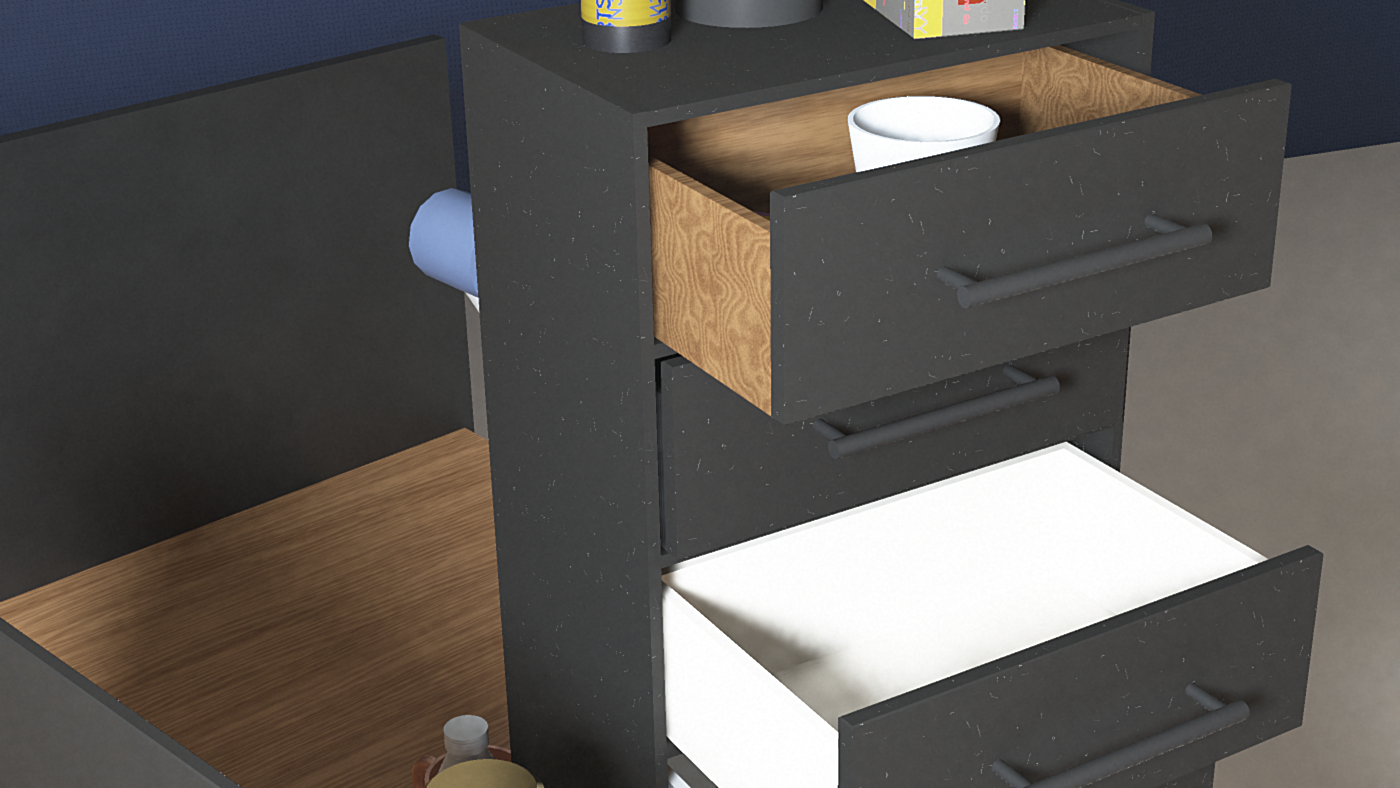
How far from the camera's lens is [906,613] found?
131.1 cm

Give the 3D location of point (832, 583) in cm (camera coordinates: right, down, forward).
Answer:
(8.2, 11.7, 126.8)

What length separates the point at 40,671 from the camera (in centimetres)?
95.4

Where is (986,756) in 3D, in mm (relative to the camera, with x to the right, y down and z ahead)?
(149, 189, 1074)

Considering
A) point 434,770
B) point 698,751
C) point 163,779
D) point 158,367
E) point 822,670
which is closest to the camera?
point 163,779

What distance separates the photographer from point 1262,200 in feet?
3.67

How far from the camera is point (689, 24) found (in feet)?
3.90

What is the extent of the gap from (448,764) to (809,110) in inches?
20.28

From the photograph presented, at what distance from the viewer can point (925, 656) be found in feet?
4.21

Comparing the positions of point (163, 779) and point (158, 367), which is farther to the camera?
point (158, 367)

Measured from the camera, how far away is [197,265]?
1.92m

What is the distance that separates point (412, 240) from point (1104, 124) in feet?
2.46

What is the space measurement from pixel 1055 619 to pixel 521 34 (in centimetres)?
50.2

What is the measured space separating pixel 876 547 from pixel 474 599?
687mm

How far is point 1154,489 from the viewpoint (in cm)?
379.7

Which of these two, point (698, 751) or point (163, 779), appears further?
point (698, 751)

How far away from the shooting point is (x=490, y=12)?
4.58 m

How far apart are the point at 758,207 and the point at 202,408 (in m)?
0.93

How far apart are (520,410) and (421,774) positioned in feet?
1.35

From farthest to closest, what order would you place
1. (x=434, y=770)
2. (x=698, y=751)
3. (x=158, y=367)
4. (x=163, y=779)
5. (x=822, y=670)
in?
1. (x=158, y=367)
2. (x=434, y=770)
3. (x=822, y=670)
4. (x=698, y=751)
5. (x=163, y=779)

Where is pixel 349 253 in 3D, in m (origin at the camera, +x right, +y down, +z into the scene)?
(-0.346, -0.139, 2.031)

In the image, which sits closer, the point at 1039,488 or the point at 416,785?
the point at 1039,488

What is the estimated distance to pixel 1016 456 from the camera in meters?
1.27
